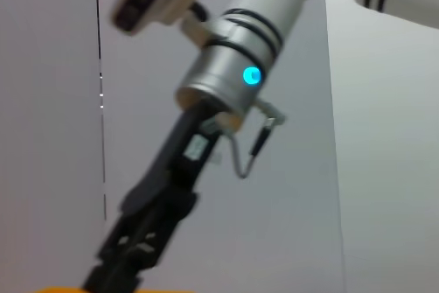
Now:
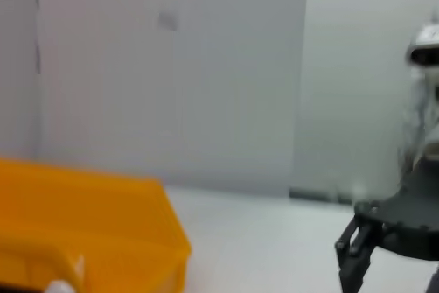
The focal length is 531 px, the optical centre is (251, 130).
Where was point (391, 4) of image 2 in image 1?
out of view
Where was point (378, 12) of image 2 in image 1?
[435, 138]
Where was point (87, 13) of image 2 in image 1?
[144, 162]
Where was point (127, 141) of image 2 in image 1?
[184, 276]
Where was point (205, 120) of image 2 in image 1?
[254, 247]
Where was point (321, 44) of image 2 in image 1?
[383, 175]
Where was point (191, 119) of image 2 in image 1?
[242, 247]
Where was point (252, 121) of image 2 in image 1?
[299, 243]
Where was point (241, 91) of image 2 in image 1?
[285, 215]
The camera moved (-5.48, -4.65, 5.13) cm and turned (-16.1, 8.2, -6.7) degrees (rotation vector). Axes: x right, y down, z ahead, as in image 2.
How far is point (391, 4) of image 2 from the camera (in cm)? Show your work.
Same point in image 1: out of view, so can't triangulate
Estimated depth ≈ 238.8 cm
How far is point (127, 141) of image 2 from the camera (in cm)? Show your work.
Same point in image 1: (184, 276)
Lens distortion: small
Without the rotation = (184, 276) rotated by (16.1, -8.2, 6.7) degrees = (100, 112)
Parallax in y = 112 - 141 = -29 px
Pixels from centre = 112 - 130 = -18 px
Depth = (focal length × move down - pixels from centre × move ahead) / parallax = (531 × (-4.65) - (-18) × 5.13) / (-29) = (-2469.15 - (-92.34)) / (-29) = -2376.81 / (-29) = 82.0 cm
